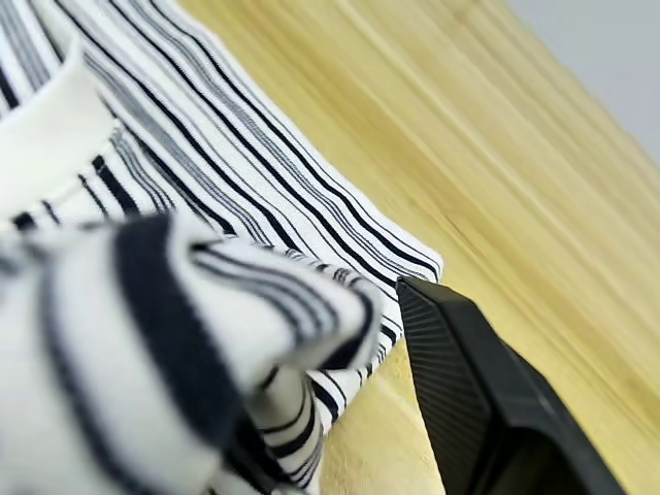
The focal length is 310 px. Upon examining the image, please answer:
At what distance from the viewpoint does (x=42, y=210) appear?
9.4 centimetres

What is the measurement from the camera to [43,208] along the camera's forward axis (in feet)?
0.31

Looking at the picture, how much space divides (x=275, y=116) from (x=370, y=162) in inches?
2.48

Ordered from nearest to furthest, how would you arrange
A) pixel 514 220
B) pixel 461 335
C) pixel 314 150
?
pixel 461 335 → pixel 314 150 → pixel 514 220

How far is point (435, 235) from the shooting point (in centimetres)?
19.2

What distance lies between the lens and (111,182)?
0.358ft

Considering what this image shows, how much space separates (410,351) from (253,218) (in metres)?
0.08

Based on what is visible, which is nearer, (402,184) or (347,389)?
(347,389)

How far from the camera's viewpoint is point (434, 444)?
0.07 metres

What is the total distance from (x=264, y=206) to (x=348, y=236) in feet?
0.14

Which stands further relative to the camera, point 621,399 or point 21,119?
point 621,399

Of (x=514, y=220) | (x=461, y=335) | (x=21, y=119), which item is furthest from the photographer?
(x=514, y=220)

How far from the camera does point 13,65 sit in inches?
4.02

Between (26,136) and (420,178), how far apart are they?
198mm

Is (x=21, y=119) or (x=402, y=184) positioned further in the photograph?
(x=402, y=184)

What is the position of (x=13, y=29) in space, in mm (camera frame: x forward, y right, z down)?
(107, -114, -85)

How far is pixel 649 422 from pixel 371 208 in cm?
23.7

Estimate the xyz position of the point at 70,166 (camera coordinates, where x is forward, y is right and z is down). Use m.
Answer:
(0.102, -0.085, -0.032)

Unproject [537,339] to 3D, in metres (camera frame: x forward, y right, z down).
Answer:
(0.190, 0.127, 0.045)

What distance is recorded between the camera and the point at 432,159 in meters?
0.23

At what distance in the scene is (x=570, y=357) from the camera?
197 millimetres

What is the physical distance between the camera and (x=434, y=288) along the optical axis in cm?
8.7
